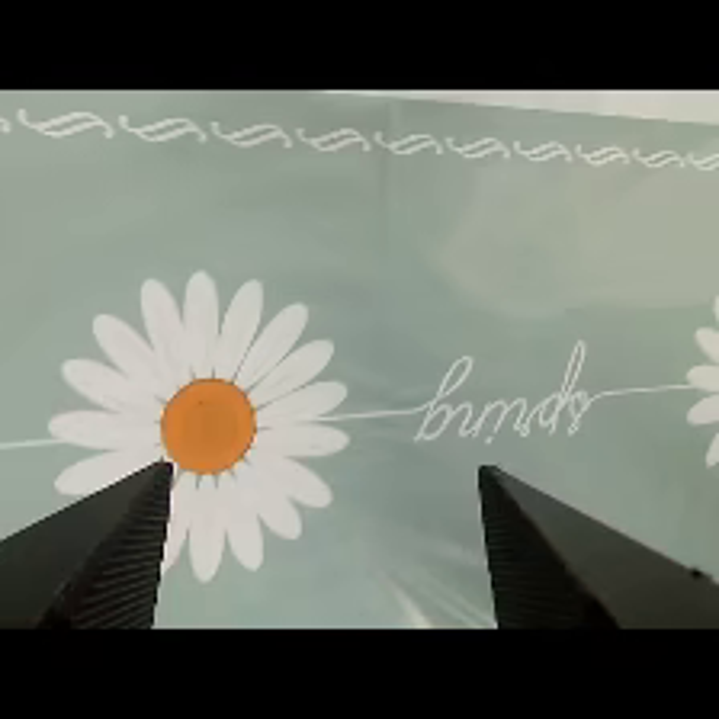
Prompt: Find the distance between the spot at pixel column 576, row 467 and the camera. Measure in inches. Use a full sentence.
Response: Measured from the camera, the spot at pixel column 576, row 467 is 15.0 in away.

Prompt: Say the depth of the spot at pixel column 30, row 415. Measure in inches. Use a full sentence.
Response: Along the camera's viewing axis, the spot at pixel column 30, row 415 is 11.1 in out.

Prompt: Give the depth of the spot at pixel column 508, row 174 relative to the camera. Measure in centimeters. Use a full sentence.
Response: The spot at pixel column 508, row 174 sits 35.4 cm from the camera.

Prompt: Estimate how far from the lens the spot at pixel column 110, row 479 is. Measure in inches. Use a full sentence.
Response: From the lens, the spot at pixel column 110, row 479 is about 11.6 in away.

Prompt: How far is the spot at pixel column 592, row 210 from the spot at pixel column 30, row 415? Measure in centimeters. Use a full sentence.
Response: Between the spot at pixel column 592, row 210 and the spot at pixel column 30, row 415, the distance is 27.0 cm.

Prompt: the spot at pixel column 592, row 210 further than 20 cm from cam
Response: Yes

